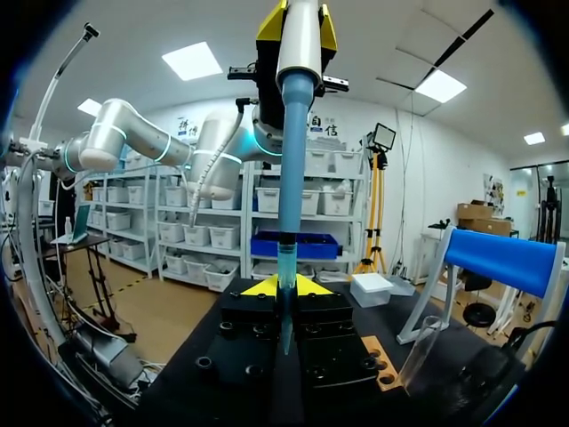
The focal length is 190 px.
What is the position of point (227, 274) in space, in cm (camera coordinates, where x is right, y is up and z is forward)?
(-67.5, -73.4, 190.3)

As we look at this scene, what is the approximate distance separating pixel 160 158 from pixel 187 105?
2721 millimetres

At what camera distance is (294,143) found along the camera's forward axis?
9.9 cm

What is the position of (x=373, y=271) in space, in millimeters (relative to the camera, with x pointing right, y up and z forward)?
(809, -604, 1572)

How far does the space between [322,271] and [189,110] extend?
3.009 m

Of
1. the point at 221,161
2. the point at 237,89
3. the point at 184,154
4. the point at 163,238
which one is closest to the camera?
the point at 221,161

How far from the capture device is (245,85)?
214.5cm

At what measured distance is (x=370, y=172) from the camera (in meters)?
1.775

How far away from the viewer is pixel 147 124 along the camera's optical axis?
15.28 inches

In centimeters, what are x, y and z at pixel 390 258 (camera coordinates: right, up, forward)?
(143.8, -71.0, 228.7)

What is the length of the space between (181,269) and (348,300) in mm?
2092

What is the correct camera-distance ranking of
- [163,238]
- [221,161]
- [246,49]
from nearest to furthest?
[221,161] → [246,49] → [163,238]

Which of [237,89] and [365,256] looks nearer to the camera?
[365,256]

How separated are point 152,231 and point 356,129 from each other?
3288mm

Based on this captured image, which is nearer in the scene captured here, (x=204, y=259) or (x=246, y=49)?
(x=246, y=49)

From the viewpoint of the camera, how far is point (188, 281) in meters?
1.865

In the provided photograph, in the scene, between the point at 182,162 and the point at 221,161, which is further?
the point at 182,162

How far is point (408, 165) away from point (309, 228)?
172.8 cm

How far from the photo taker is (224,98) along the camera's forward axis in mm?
2372

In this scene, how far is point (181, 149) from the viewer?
55.7cm

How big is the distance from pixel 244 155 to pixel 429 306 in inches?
26.43

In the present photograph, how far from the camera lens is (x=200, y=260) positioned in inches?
80.48

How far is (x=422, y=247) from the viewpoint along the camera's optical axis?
83.34 inches
